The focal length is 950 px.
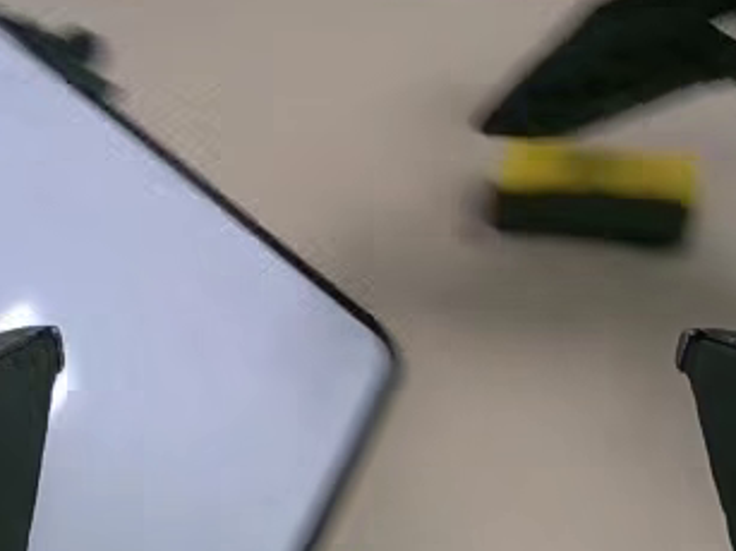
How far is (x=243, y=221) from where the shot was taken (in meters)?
0.253

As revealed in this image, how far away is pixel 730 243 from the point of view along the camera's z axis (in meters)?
0.327

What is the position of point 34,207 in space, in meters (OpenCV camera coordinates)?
(-0.078, -0.016, 0.216)

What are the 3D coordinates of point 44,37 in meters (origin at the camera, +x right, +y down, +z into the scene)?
(-0.087, -0.064, 0.250)

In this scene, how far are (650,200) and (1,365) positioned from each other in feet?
0.876

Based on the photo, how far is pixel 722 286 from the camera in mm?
307

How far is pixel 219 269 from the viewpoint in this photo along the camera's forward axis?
9.33 inches

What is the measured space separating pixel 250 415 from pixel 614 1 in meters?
0.167

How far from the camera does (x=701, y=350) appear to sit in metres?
0.105

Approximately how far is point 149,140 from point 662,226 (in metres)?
0.172

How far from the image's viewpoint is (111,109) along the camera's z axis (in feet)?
0.817

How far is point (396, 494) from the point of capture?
227 millimetres

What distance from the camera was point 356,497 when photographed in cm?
22.6

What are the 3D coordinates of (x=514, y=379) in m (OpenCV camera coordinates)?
(0.040, 0.029, 0.267)

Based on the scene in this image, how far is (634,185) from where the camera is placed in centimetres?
31.9
